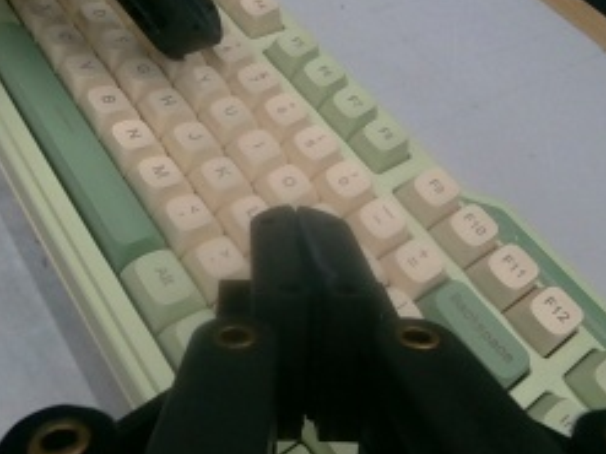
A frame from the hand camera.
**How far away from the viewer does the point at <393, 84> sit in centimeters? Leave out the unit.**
29.7

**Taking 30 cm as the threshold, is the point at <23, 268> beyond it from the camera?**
nope

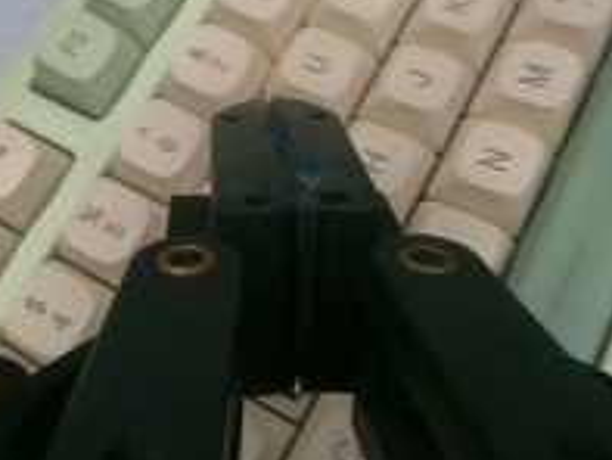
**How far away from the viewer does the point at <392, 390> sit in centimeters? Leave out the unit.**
7.9

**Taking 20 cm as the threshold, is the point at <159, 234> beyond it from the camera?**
nope

